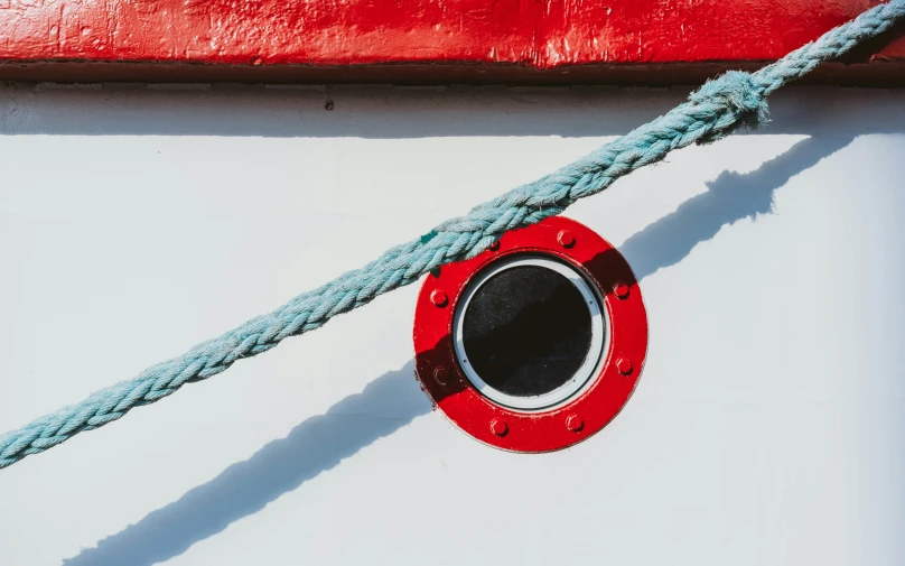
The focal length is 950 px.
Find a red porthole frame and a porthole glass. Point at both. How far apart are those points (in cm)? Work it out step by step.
Red porthole frame: at (575, 409), depth ≈ 121.9 cm
Porthole glass: at (529, 332), depth ≈ 123.6 cm
Gap across the image ≈ 11.4 cm
Depth gap = 123.6 − 121.9 = 1.7 cm
Distance = √(gap across the image² + depth gap²) = √(11.4² + 1.7²) = 11.5 cm
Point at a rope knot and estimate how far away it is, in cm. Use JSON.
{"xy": [733, 103], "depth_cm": 110.3}
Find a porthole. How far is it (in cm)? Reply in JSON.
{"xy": [532, 339], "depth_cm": 123.7}
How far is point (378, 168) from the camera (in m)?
1.234
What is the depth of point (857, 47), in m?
1.140
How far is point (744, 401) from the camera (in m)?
1.233
